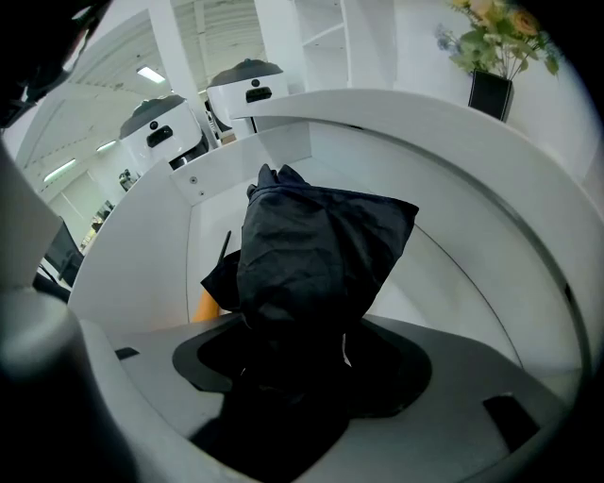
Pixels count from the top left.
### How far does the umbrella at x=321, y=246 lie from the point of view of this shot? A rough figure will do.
8 cm

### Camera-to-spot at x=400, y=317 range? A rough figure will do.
13 cm

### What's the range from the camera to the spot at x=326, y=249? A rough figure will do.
8 cm

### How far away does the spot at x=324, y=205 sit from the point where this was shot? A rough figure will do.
8 cm

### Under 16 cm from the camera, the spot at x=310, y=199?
Yes

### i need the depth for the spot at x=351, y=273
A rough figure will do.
8 cm

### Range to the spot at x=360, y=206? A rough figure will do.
8 cm

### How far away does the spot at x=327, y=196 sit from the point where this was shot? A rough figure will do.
8 cm

